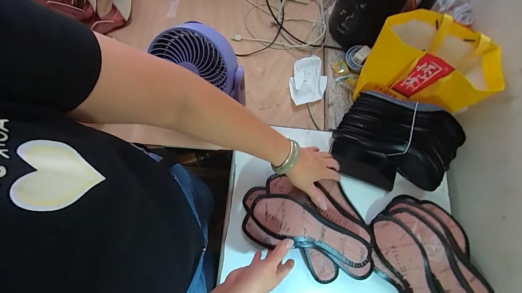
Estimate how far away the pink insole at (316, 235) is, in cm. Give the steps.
Edge pixels: (247, 212), (369, 242)
Actual span ≈ 24.0 cm
Span in the image = √((369 − 247)² + (242 − 212)²) = 126 px
Focal length ≈ 240 px
Distance = focal length × actual span / span in the image = 240 × 24.0 / 126 = 45.7 cm
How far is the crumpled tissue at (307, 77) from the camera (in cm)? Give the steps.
Edge pixels: (308, 56), (308, 103)
Actual span ≈ 13.2 cm
Span in the image = 103 − 56 = 47 px
Distance = focal length × actual span / span in the image = 240 × 13.2 / 47 = 67.4 cm
